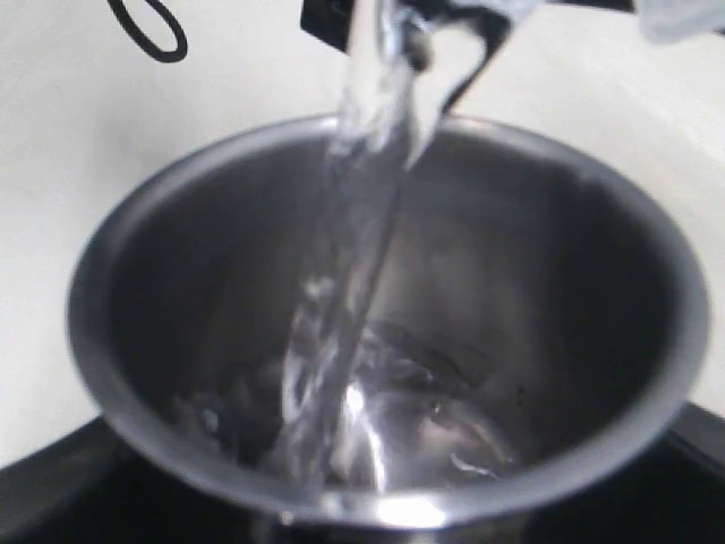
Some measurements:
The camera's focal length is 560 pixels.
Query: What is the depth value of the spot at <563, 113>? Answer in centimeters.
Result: 27.5 cm
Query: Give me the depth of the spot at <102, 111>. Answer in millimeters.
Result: 267 mm
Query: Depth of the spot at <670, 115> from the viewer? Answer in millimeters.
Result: 276 mm
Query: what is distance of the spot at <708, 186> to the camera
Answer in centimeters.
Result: 22.9 cm
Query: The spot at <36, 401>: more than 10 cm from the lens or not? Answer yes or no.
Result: yes
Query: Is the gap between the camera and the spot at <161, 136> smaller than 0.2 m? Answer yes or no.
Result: no
